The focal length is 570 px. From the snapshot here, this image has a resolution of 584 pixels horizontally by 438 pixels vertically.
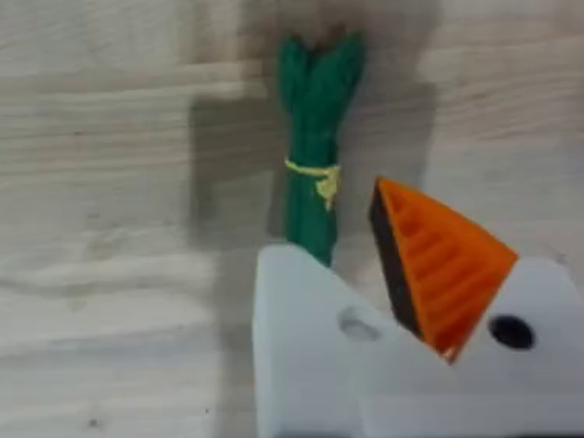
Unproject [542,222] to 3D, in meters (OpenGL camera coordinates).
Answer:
(0.120, -0.001, -0.287)

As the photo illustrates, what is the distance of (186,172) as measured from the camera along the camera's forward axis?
24.2 centimetres

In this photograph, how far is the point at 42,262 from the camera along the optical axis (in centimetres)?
24.6

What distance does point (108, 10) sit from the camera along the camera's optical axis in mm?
207

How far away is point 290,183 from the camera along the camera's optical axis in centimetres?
23.6

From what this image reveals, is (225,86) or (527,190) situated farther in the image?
(527,190)

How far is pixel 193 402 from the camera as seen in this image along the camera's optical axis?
0.295 meters

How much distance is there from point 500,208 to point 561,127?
0.044 metres

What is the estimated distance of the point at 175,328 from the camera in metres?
0.273

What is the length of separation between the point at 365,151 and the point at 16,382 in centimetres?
20.1

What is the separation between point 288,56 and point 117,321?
0.147 meters

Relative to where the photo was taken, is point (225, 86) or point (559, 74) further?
point (559, 74)

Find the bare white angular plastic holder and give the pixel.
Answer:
(307, 370)

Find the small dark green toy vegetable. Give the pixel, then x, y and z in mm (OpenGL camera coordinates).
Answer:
(318,136), at (10, 32, -222)

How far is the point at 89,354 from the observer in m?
0.270

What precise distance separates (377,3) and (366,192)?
8.1 cm

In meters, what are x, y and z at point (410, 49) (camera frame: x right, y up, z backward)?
(0.048, 0.070, -0.238)

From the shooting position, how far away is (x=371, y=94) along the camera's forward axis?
0.798ft
